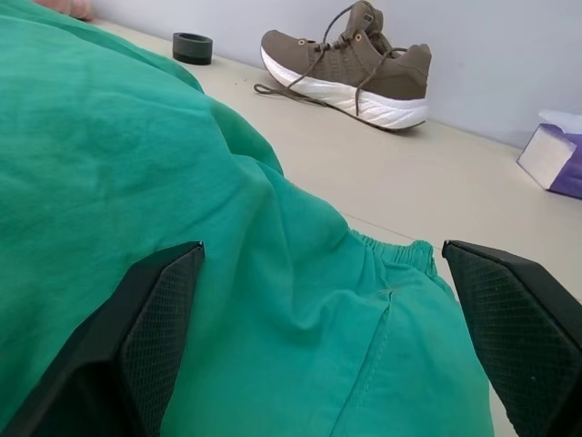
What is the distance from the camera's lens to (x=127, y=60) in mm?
129

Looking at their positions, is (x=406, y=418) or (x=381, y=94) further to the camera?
(x=381, y=94)

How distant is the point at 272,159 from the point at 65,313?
4.21 inches

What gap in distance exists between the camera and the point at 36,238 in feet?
0.28

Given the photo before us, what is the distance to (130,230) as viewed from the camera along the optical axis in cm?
10.3

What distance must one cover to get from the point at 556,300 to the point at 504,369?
0.02m

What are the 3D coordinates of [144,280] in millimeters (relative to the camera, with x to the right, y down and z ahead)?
(-29, 13, 73)

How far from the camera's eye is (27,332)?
0.08 metres

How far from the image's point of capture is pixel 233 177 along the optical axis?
118mm

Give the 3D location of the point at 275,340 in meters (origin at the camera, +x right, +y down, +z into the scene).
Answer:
(-0.004, 0.041, 0.122)

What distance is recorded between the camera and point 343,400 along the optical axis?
0.12 meters

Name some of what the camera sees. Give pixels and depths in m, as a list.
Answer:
- gathered waistband (400,256): 0.199 m

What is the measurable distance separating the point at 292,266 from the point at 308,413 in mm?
53

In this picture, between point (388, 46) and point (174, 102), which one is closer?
point (174, 102)

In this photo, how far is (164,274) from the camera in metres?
0.08

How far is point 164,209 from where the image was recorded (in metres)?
0.11
